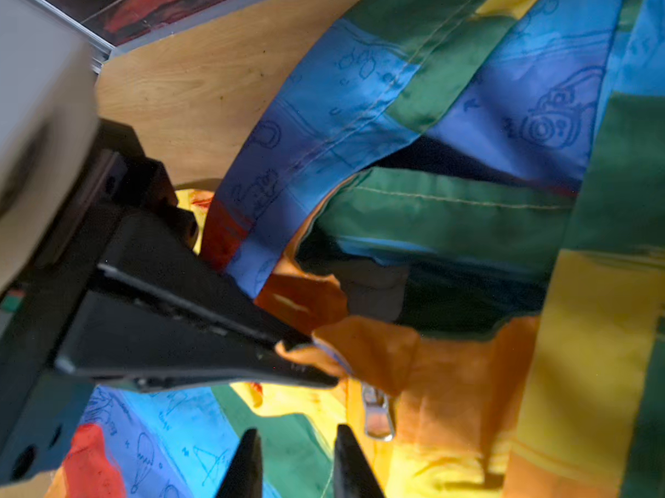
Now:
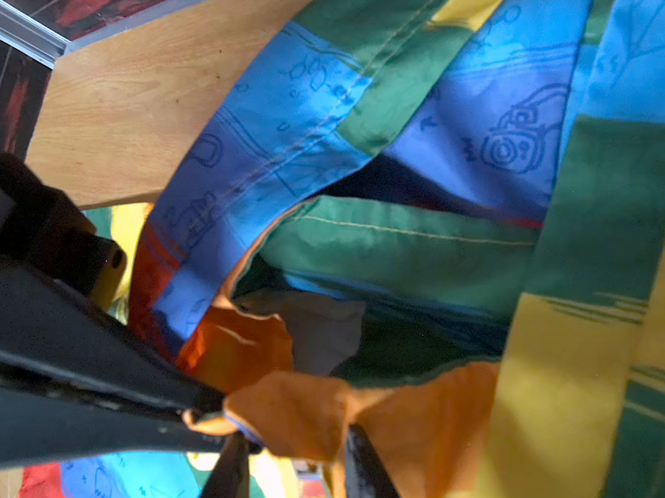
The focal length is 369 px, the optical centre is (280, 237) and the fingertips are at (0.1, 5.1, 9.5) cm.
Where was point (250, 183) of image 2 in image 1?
[308, 160]
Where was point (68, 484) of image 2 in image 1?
[112, 449]
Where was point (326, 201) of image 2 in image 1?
[378, 172]
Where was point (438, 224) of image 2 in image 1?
[481, 192]
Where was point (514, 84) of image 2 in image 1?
[552, 68]
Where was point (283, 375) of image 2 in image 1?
[360, 318]
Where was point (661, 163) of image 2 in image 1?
out of view
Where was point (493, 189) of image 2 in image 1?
[532, 163]
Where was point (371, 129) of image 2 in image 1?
[419, 110]
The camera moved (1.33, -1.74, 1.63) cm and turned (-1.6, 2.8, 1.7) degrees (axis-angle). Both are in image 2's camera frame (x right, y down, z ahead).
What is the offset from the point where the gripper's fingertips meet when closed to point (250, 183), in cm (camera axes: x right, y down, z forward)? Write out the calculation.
Same point in image 1: (308, 160)
Lens distortion: small
With the camera's turn undone = (308, 160) rotated by (1.6, -2.8, -1.7) degrees = (288, 149)
Shift in x = 288 - 250 = 38 px
Pixels from centre = 288 - 280 = 8 px
Depth = (focal length * move right - pixels from centre * move ahead) / shift = (369 * 1.33 - 8 * 1.63) / 38 = (490.77 - 13.04) / 38 = 477.73 / 38 = 12.6 cm
Right of the camera = (x - centre x) * depth / focal length = (250 - 280) * 12.6 / 369 = -1.0 cm
Down from the camera = (y - centre y) * depth / focal length = (183 - 237) * 12.6 / 369 = -1.8 cm
Offset = (right, down, depth) - fingertips = (-1.0, -1.8, 12.6) - (0.1, 5.1, 9.5) = (-1.1, -6.9, 3.1) cm
Is that point where the fingertips would close? no
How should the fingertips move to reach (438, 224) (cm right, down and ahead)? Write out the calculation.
Same point in image 1: (481, 192)
Lens distortion: small
With the camera's turn undone = (481, 192) rotated by (1.6, -2.8, -1.7) degrees = (457, 177)
Shift in y = 177 - 224 = -47 px
Pixels from centre = 177 - 237 = -60 px
Depth = (focal length * move down - pixels from centre * move ahead) / shift = (369 * (-1.74) - (-60) * 1.63) / (-47) = (-642.06 - (-97.8)) / (-47) = -544.26 / (-47) = 11.6 cm
Right of the camera = (x - centre x) * depth / focal length = (438 - 280) * 11.6 / 369 = 5.0 cm
Down from the camera = (y - centre y) * depth / focal length = (224 - 237) * 11.6 / 369 = -0.4 cm
Offset = (right, down, depth) - fingertips = (5.0, -0.4, 11.6) - (0.1, 5.1, 9.5) = (4.9, -5.5, 2.1) cm
Is that point where the fingertips would close? no
